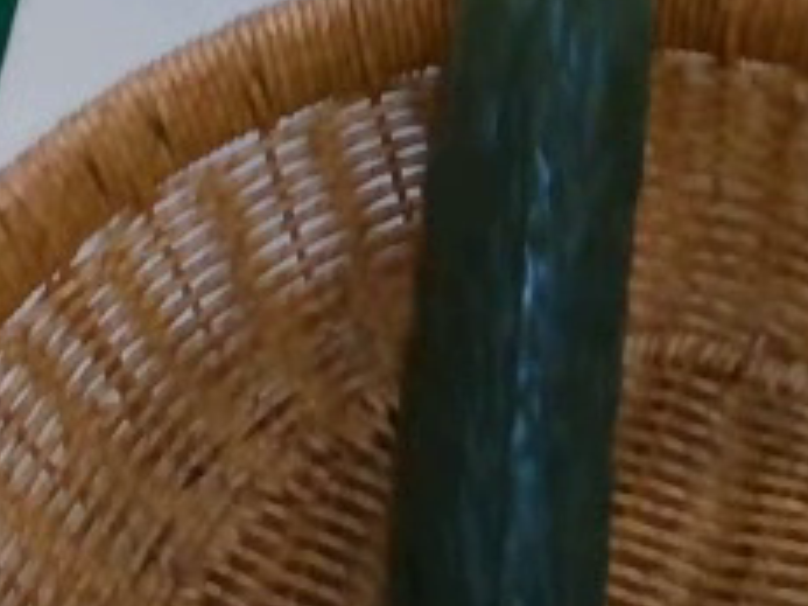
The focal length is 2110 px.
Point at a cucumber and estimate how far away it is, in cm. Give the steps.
Position in the image: (540, 124)
Edge pixels: (401, 429), (610, 446)
Size in the image = √((610 − 401)² + (446 − 429)²) = 210 px
Actual size ≈ 3.7 cm
Depth = focal length × actual size / size in the image = 2110 × 3.7 / 210 = 37.2 cm
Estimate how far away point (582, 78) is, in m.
0.373
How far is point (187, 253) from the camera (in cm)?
42.6
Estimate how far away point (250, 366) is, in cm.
44.0
